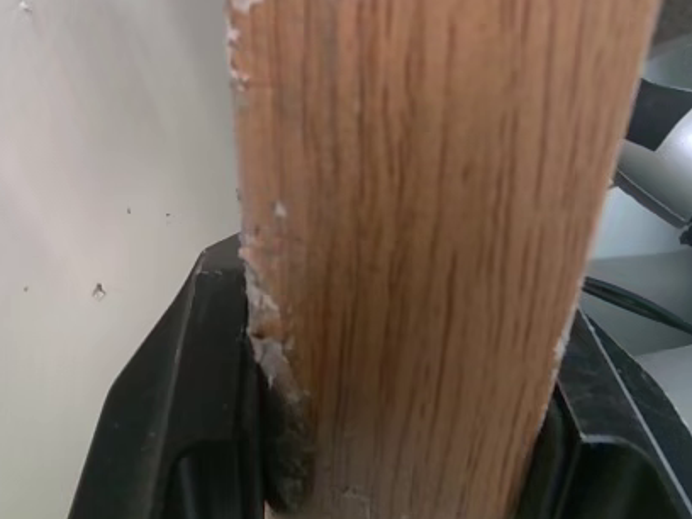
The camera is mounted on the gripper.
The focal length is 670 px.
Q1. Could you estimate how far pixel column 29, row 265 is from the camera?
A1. 0.162 m

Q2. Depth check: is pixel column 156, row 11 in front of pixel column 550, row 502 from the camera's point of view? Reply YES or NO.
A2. NO

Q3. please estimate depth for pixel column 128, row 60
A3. 0.209 m

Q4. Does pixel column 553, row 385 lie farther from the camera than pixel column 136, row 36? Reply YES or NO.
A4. NO

